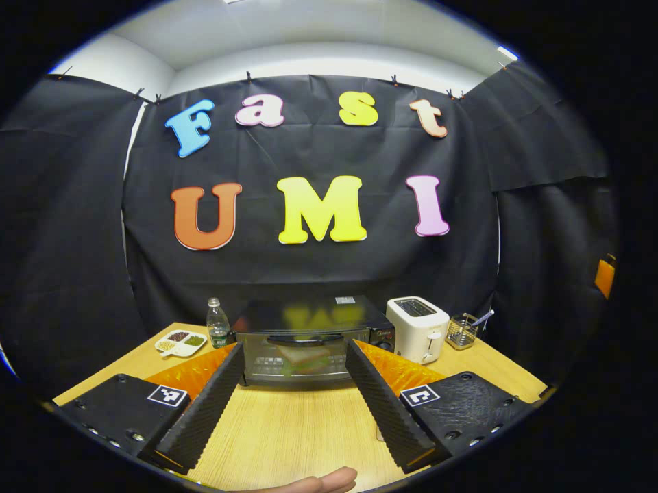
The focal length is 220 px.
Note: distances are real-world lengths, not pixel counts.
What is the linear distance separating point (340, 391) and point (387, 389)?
0.42m

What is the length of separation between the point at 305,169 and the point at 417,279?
675mm

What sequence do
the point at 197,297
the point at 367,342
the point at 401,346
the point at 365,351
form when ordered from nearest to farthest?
the point at 365,351 → the point at 367,342 → the point at 401,346 → the point at 197,297

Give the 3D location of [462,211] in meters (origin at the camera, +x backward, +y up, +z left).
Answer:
(-0.819, 0.172, -0.592)

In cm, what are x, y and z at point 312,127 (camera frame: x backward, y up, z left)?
(-81.7, 58.8, 5.1)

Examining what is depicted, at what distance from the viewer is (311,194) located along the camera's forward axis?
824mm

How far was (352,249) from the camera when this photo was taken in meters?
0.84

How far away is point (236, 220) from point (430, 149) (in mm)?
902

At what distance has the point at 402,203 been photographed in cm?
82.6

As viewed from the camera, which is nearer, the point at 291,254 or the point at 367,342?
the point at 367,342

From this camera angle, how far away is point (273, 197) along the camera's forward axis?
0.81 m

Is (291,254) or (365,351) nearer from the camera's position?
(365,351)

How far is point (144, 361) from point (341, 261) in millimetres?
795

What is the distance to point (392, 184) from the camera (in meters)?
0.83

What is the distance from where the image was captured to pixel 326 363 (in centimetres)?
38.7

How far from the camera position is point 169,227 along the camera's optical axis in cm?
72.1

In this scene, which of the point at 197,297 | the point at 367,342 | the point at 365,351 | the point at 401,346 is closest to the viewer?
the point at 365,351

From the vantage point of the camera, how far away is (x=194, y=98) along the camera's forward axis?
69.1 centimetres

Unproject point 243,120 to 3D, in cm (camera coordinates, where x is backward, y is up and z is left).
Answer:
(-76.0, 63.6, 35.0)

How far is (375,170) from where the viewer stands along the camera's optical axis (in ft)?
2.71

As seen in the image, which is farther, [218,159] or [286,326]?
[218,159]

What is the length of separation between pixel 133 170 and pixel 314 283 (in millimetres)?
1016

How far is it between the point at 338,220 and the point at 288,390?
2.191 ft
